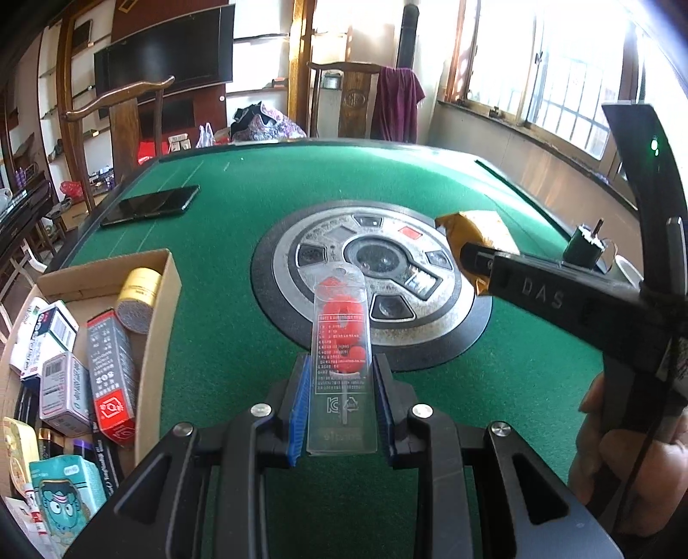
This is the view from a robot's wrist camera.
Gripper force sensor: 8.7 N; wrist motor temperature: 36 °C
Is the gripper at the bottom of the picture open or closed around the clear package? Closed
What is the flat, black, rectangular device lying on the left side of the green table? Phone
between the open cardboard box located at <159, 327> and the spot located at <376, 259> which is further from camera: The spot located at <376, 259>.
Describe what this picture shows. A gripper holds a clear plastic package with a red design over a green game table, with a cardboard box of small packaged items on the left and a hand holding another black device on the right.
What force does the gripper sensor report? 8.7 N
